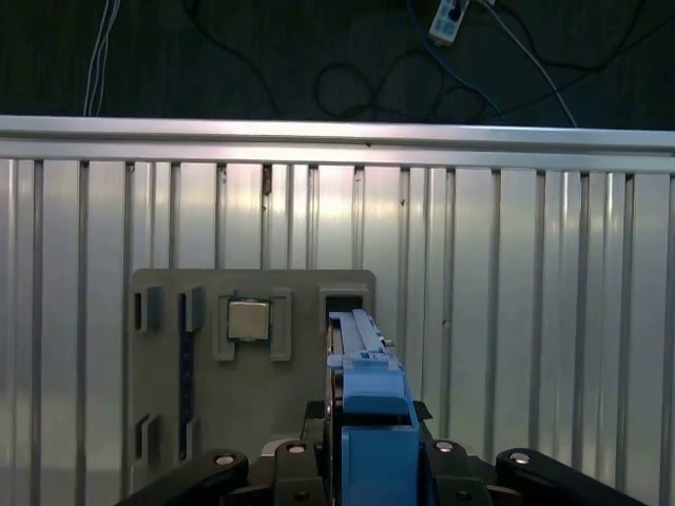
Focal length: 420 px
How far into the scene is the small square chip @ (249, 318), counting from the camera in cm? No need to be exact. Reply in plain English. 34 centimetres.
i need the depth for the disk @ (369, 394)
[cm] No need to be exact. Reply in plain English. That's 12 centimetres.
Distance, the disk @ (369, 394) to the fixture @ (169, 422) in cm? No need to be exact. Reply in plain English. About 30 centimetres, straight-line.
Find the distance between the fixture @ (169, 422) and the camera. [cm] No need to be exact. Reply in plain English. Looks like 36 centimetres.
